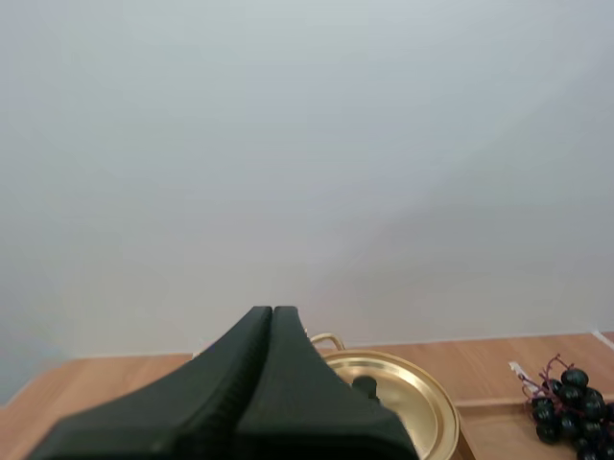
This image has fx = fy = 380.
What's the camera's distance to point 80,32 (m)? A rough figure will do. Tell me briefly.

In camera coordinates, point 80,32 has a depth of 0.41 metres.

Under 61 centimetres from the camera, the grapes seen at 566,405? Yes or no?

yes

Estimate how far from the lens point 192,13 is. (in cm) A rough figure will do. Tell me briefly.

From where the picture was taken, point 192,13 is about 40 centimetres away.

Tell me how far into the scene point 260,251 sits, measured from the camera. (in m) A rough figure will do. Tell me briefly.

Relative to the camera, point 260,251 sits at a depth of 0.52 metres.

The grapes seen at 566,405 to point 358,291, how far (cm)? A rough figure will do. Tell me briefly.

Taking depth into account, the grapes seen at 566,405 and point 358,291 are 27 centimetres apart.

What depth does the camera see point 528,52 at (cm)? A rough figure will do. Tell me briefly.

Looking through the camera, point 528,52 is about 44 centimetres away.

